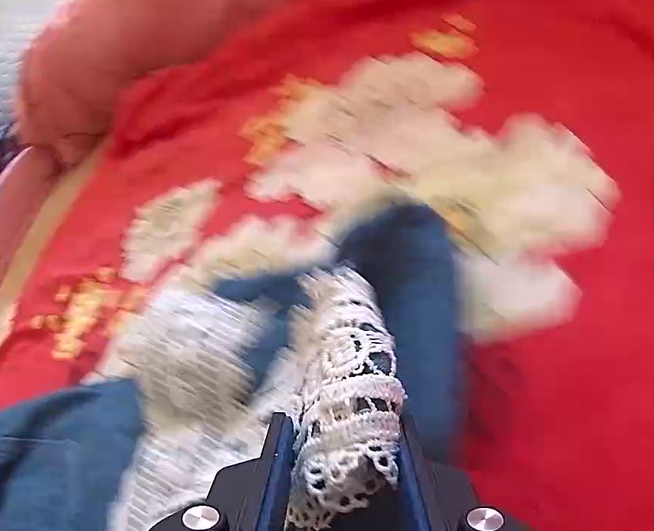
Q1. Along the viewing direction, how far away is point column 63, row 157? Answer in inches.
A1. approx. 32.9in

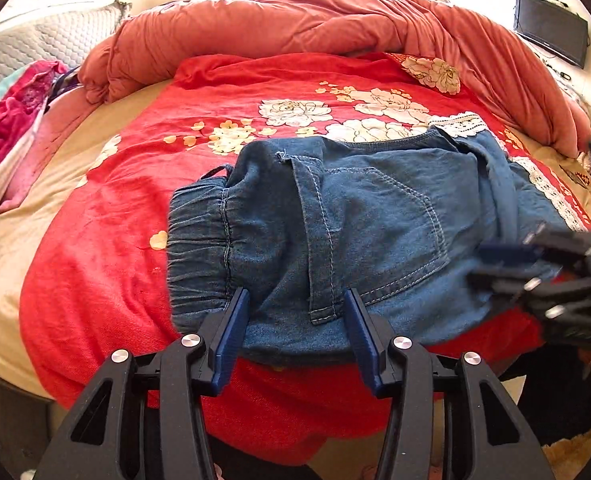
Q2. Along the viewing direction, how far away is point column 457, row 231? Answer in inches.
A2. approx. 6.0in

